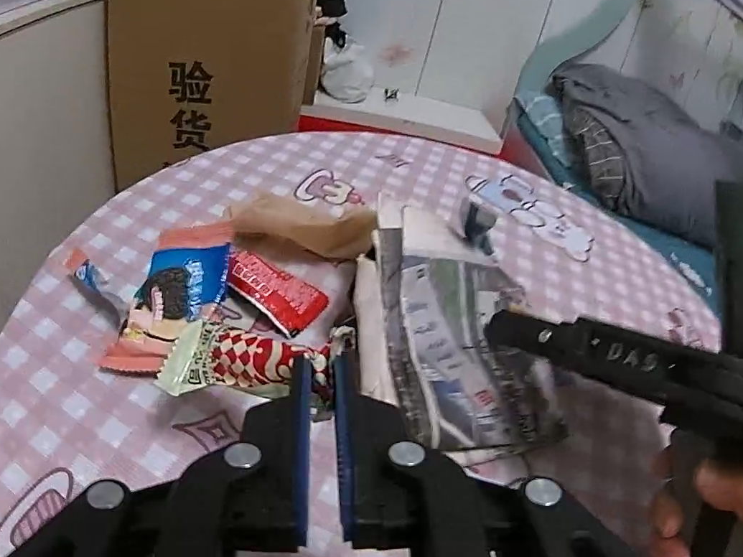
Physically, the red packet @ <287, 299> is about 5.3 centimetres in length.
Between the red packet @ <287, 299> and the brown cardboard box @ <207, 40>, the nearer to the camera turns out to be the red packet.
